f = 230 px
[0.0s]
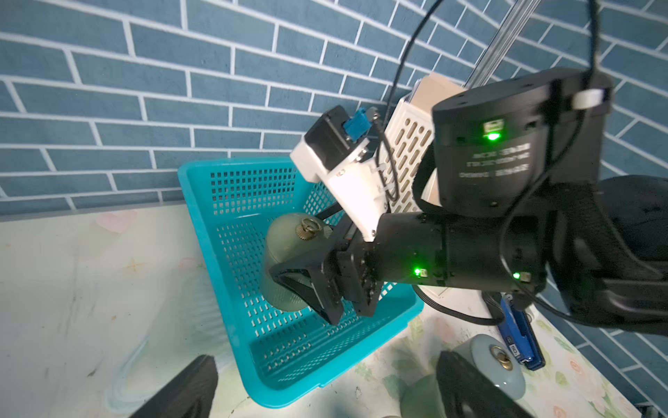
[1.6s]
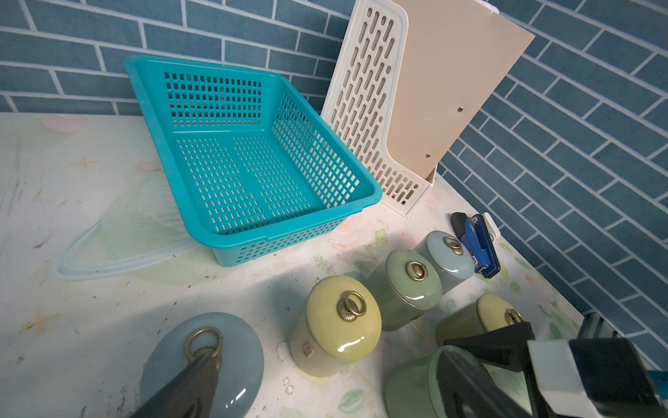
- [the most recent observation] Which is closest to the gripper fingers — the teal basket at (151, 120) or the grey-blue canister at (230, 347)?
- The grey-blue canister
